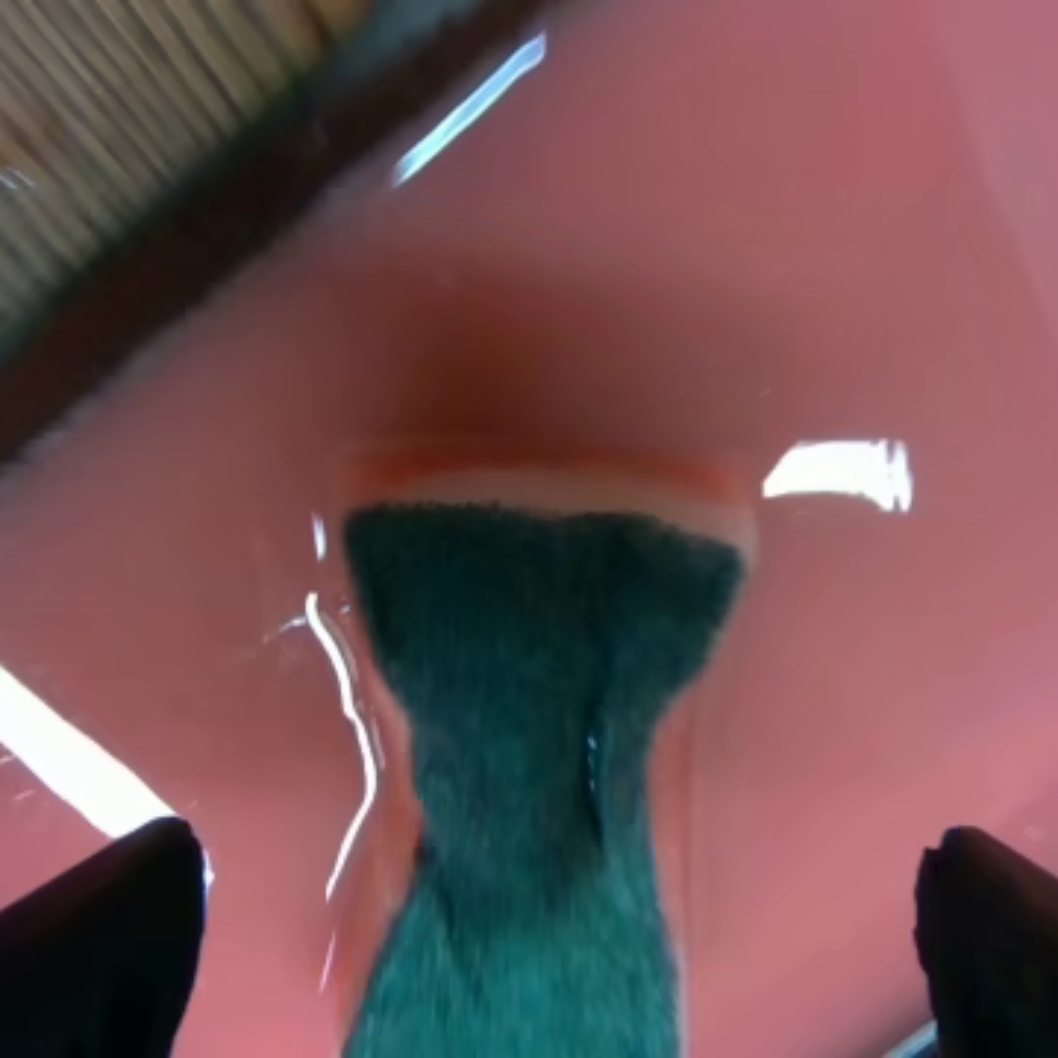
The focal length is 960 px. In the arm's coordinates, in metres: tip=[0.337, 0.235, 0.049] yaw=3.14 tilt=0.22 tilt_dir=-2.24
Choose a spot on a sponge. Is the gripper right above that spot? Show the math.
Sponge: at (545, 612)
Where the gripper would land: (532, 766)
Gap right in the image ≈ 0.002 m
Gap up in the image ≈ 0.018 m
Image right, in the arm's axes = (cos(yaw), sin(yaw)) = (cos(3.14), sin(3.14)) = (-1.000, 0.002)
Image up, in the arm's axes = (-sin(yaw), cos(yaw)) = (-0.002, -1.000)
Move = gap right × image right + gap up × image up = 0.002 × (-1.000, 0.002) + 0.018 × (-0.002, -1.000) = (-0.002, -0.018) m
New position = tip + move = (0.337, 0.235) + (-0.002, -0.018) = (0.335, 0.217) m
Length of the move = √((-0.002)² + (-0.018)²) = 0.018 m
Lined up (within 0.02 m)? 0.018 < 0.02, so yes
